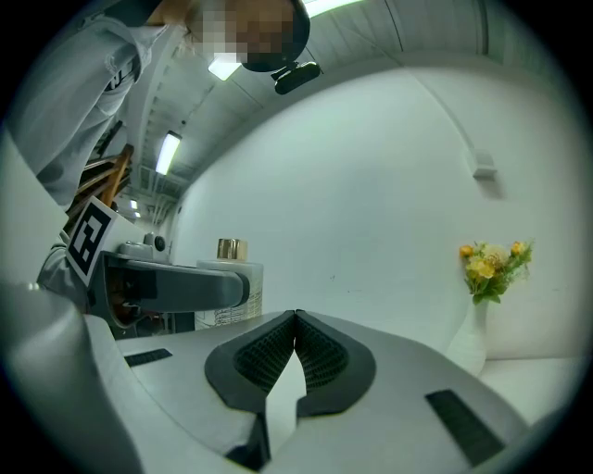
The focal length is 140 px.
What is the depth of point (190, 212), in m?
1.579
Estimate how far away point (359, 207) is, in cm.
43.6
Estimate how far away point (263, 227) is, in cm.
67.5
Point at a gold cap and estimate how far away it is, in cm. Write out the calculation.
Pixel: (232, 249)
Edge pixels: (217, 247), (247, 250)
Size in the image = √((247 - 217)² + (250 - 247)²) = 30 px
Actual size ≈ 2.9 cm
Depth = focal length × actual size / size in the image = 140 × 2.9 / 30 = 13.5 cm
